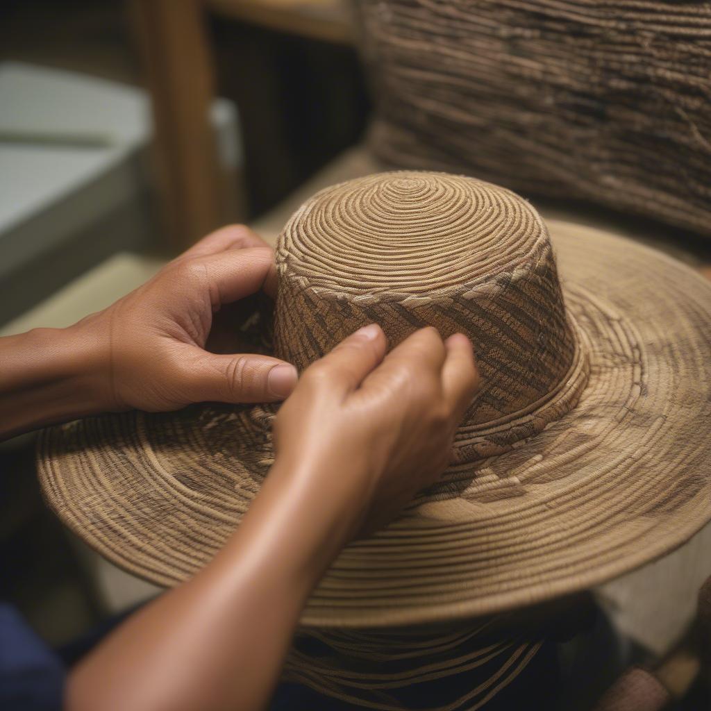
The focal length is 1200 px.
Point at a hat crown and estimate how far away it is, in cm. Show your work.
Position in the image: (437, 287)
Edge pixels: (294, 214), (586, 372)
Span in the image = √((586 - 294)² + (372 - 214)²) = 332 px
Actual span ≈ 19.0 cm
Distance from the camera = focal length × actual span / span in the image = 1200 × 19.0 / 332 = 68.7 cm
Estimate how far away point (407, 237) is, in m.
0.678
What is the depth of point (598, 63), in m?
0.883
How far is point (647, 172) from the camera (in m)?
0.921
